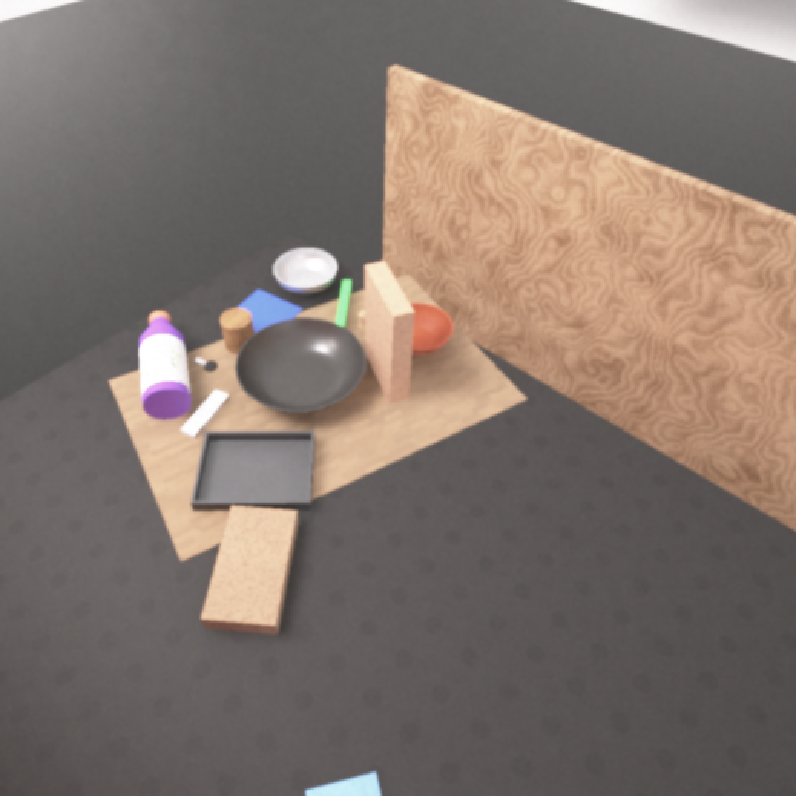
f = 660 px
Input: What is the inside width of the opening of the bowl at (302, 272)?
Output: 0.099 m
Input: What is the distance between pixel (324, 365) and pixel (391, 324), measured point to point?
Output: 0.184 m
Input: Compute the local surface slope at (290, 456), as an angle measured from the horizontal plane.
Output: 0°
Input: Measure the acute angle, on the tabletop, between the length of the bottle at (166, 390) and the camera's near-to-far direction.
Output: 19°
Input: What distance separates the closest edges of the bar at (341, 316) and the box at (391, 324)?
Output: 0.052 m
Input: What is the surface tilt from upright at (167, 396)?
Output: 2°
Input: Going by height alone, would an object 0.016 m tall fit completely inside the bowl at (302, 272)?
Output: yes
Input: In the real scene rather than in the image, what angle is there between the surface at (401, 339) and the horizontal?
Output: 90°
